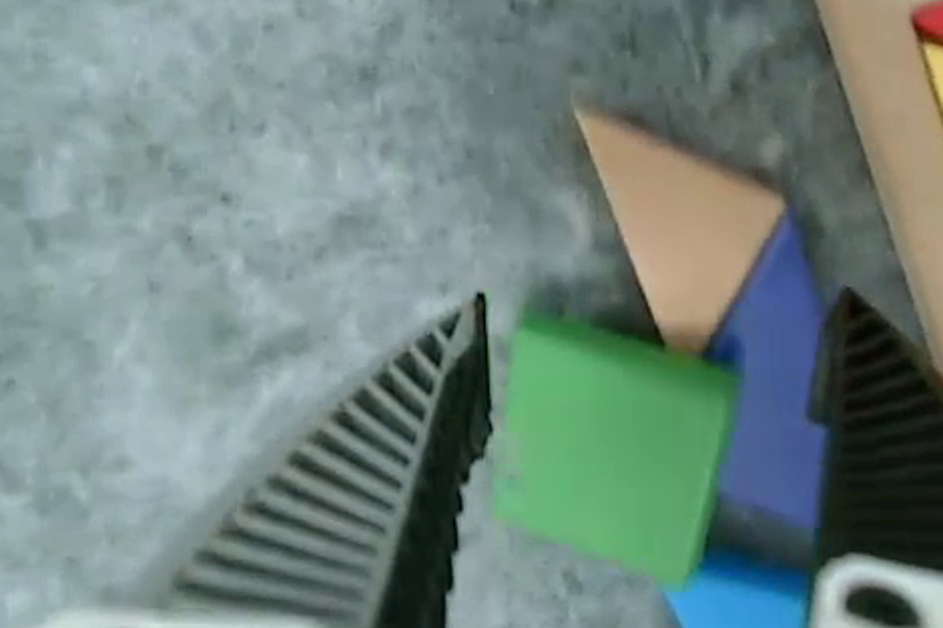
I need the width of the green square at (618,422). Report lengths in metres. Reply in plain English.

The width of the green square at (618,422) is 0.034 metres.

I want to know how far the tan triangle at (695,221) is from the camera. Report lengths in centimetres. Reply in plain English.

The tan triangle at (695,221) has a depth from the camera of 13.6 centimetres.

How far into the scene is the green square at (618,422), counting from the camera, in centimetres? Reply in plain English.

The green square at (618,422) sits 13.8 centimetres from the camera.

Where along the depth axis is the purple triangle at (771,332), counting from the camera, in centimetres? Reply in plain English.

Seen from the camera, the purple triangle at (771,332) lies at a depth of 13.9 centimetres.

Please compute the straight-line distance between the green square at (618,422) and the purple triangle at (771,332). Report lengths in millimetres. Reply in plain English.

Taking depth into account, the green square at (618,422) and the purple triangle at (771,332) are 27 millimetres apart.

